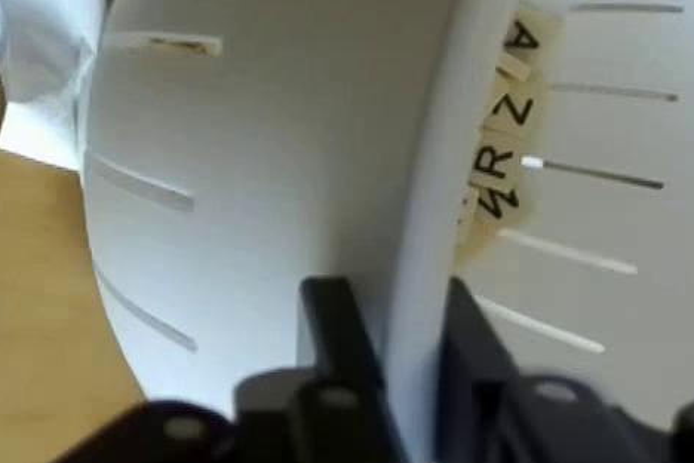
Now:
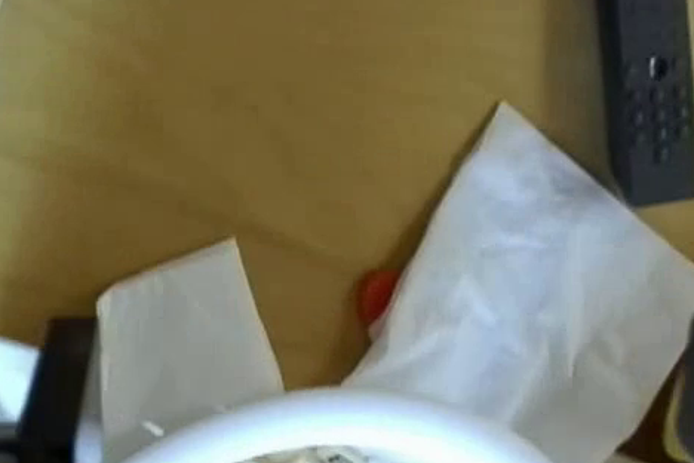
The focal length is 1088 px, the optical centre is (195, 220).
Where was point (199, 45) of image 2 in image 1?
out of view
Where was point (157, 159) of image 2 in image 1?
out of view
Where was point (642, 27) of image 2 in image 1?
out of view
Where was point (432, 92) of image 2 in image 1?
out of view
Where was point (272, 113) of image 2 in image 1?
out of view
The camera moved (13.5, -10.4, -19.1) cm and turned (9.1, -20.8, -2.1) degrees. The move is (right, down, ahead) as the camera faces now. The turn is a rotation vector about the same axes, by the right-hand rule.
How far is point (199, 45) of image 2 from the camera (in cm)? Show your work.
Same point in image 1: out of view, so can't triangulate
Depth ~ 47.1 cm
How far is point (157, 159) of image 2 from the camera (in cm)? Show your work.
Same point in image 1: out of view, so can't triangulate
Depth ~ 47.3 cm
